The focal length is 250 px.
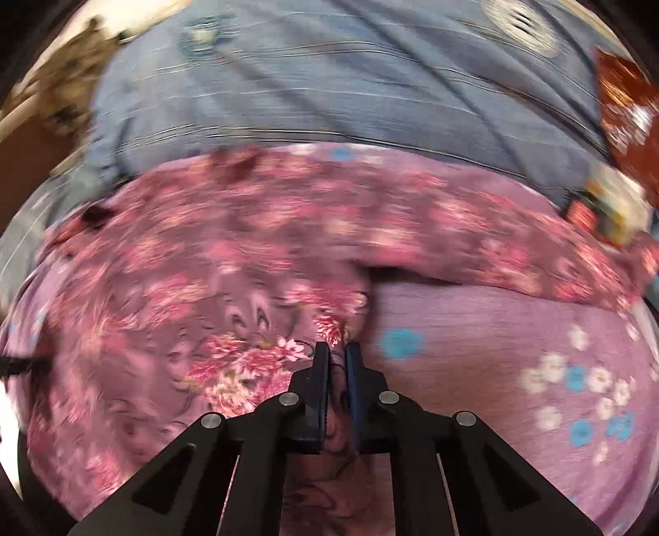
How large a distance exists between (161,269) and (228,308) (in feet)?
0.297

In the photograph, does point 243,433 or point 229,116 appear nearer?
point 243,433

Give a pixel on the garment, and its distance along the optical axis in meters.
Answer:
[494, 255], 0.164 meters

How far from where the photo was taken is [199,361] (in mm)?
129

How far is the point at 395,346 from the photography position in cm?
13.7

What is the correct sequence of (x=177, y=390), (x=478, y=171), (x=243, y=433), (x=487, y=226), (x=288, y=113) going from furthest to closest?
1. (x=288, y=113)
2. (x=478, y=171)
3. (x=487, y=226)
4. (x=177, y=390)
5. (x=243, y=433)

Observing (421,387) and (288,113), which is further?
(288,113)

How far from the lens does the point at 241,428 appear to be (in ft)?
0.215

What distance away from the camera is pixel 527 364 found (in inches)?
4.58

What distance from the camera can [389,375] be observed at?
0.127 m

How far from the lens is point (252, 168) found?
0.293 metres

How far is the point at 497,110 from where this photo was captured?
0.751ft

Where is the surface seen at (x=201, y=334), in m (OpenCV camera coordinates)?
(-0.081, 0.034, 0.141)

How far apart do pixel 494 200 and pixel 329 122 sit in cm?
23.8

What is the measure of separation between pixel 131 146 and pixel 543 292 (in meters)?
0.729

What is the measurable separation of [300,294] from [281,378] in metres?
0.053

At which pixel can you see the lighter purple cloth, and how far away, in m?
(515, 351), 0.123 m

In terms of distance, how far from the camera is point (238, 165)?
29.8 centimetres

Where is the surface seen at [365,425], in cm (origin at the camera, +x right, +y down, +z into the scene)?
(1.0, 4.5, 6.9)
